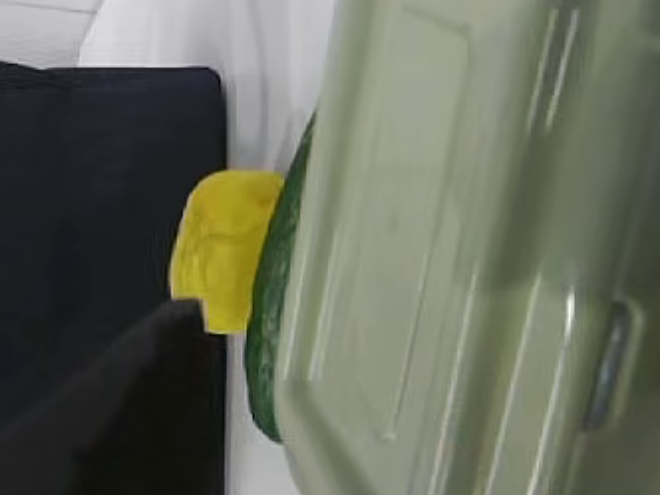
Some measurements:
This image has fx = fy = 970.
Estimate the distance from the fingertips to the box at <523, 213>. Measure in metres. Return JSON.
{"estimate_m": 0.022}
